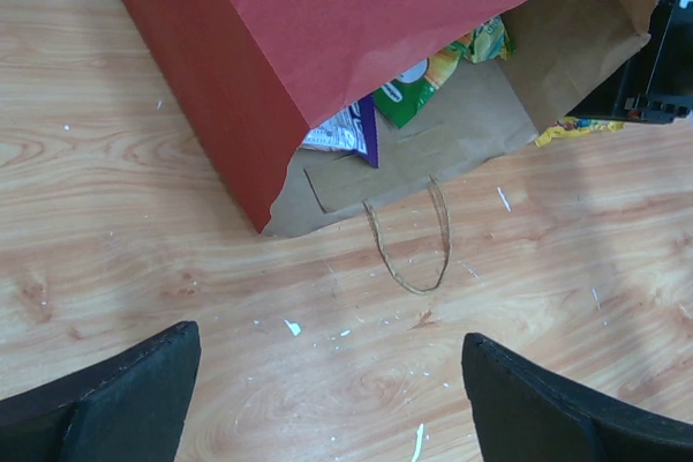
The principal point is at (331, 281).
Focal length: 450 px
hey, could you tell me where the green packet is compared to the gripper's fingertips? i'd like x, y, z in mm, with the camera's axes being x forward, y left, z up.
(248, -63, 181)
